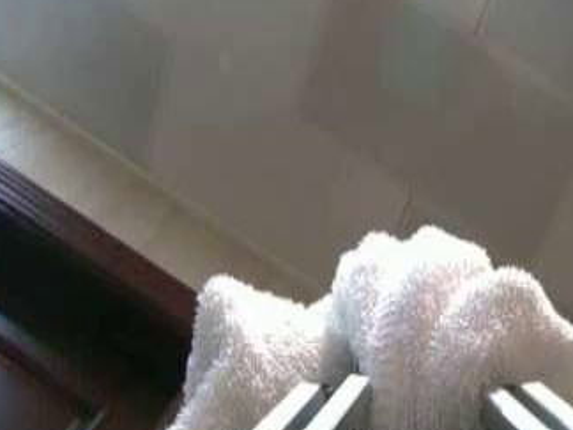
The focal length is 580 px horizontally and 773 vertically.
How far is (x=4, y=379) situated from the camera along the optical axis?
1131 millimetres

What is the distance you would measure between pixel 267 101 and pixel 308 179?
15.8 cm

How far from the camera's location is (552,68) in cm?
105.1

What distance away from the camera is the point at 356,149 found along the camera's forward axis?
124.5cm

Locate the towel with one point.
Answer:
(411, 322)

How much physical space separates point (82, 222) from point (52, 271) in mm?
91

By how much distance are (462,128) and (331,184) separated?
30.8 cm

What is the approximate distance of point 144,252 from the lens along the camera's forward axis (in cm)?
130.7

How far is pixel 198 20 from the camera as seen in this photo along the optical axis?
4.236 feet

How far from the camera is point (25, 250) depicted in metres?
1.240

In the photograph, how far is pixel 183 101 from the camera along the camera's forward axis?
4.468 ft

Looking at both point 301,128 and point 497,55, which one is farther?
point 301,128

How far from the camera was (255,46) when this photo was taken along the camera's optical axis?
126.3 cm

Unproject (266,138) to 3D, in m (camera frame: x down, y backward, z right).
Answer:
(-0.131, -1.315, -0.040)

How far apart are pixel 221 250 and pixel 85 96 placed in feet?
1.409

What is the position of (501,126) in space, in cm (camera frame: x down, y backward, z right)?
(-13.7, -111.9, 44.1)

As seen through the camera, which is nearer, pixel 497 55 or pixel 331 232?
pixel 497 55
